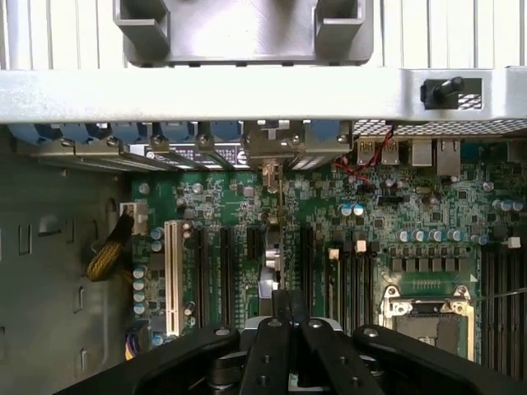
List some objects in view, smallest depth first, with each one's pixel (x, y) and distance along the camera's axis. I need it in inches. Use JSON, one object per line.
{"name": "red wire", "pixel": [373, 161], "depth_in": 9.4}
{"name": "green motherboard", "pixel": [420, 233], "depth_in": 9.7}

